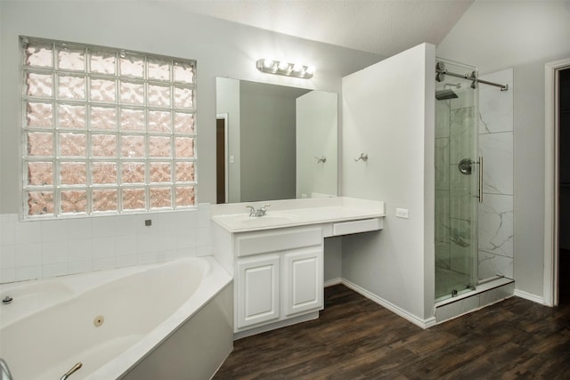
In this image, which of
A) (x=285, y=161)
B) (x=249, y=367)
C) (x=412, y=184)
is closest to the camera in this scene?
(x=249, y=367)

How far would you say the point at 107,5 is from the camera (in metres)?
2.18

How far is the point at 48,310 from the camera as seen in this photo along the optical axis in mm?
1741

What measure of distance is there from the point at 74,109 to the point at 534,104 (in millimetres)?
3817

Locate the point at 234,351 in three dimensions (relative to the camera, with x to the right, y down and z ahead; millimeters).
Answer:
(-346, 1108, 2084)

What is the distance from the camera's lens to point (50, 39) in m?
2.06

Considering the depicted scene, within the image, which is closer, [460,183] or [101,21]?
[101,21]

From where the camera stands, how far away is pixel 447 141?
2533mm

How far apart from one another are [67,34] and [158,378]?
2.26 meters

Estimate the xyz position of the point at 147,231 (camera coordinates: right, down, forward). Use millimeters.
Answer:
(-1081, 329, 2383)

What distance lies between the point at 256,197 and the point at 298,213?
1.40 feet

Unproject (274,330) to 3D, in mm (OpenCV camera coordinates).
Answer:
(-79, 1091, 2352)

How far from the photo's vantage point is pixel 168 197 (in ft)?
8.25

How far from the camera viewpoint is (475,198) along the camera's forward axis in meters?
2.70

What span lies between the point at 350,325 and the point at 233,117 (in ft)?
6.54

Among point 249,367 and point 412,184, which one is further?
point 412,184

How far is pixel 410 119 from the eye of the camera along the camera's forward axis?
2.40 m

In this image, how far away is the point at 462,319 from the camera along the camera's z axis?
248 centimetres

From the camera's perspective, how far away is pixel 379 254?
9.16 feet

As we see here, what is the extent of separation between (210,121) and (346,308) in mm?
2023

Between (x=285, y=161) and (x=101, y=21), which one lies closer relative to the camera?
(x=101, y=21)

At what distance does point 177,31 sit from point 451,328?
3.16m

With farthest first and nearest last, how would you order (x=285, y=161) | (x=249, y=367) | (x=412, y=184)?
(x=285, y=161), (x=412, y=184), (x=249, y=367)
